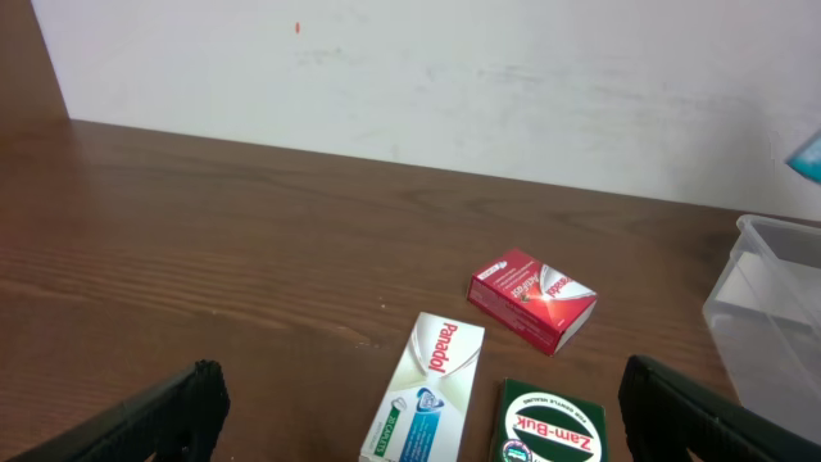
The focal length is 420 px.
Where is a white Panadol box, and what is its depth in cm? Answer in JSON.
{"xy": [414, 435], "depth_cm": 23.1}
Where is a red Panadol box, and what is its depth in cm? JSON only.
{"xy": [520, 290], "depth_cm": 34.5}
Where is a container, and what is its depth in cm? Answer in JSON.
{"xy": [762, 307], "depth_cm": 30.1}
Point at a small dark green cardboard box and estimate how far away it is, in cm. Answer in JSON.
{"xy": [552, 430], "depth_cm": 24.5}
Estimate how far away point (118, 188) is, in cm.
47.6
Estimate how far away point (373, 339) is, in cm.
32.4
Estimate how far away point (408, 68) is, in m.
0.541
